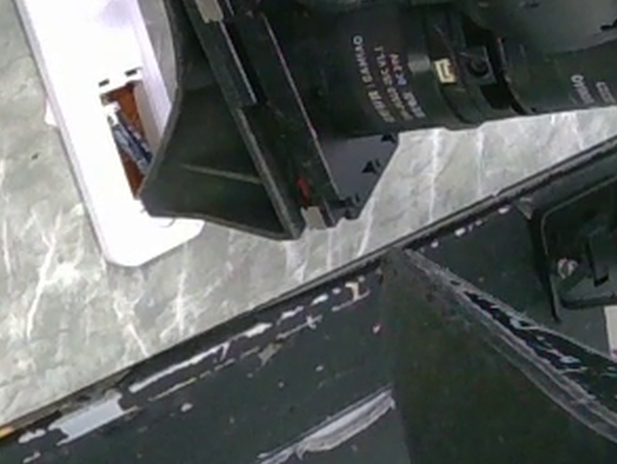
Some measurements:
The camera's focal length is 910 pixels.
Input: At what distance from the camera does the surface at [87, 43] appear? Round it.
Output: 14 in
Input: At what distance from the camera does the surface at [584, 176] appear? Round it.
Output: 23 in
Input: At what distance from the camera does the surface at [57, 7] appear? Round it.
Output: 13 in
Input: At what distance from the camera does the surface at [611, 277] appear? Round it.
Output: 23 in
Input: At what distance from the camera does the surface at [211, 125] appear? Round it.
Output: 12 in
